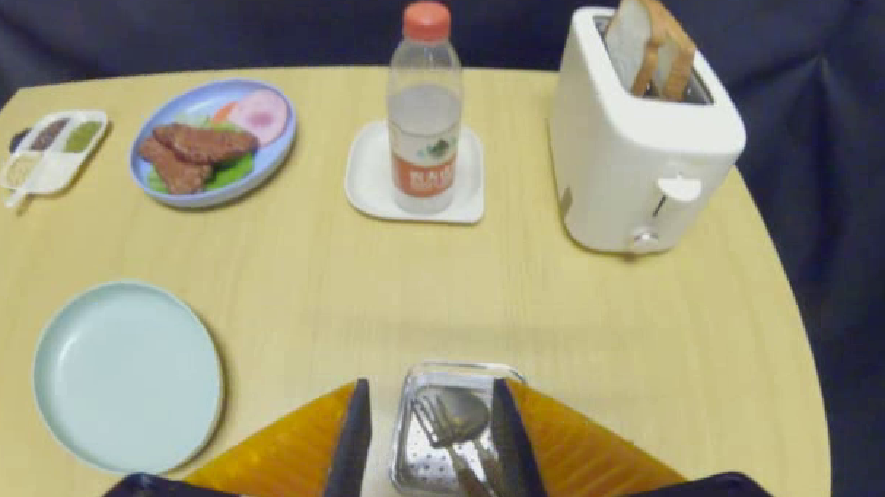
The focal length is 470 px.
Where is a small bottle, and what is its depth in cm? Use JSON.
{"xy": [427, 69], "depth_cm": 31.9}
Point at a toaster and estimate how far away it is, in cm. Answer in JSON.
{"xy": [648, 149], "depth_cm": 31.2}
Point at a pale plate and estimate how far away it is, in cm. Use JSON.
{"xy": [369, 159], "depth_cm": 50.9}
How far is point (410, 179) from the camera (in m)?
0.411
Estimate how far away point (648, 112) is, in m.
0.321
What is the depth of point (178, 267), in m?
0.413
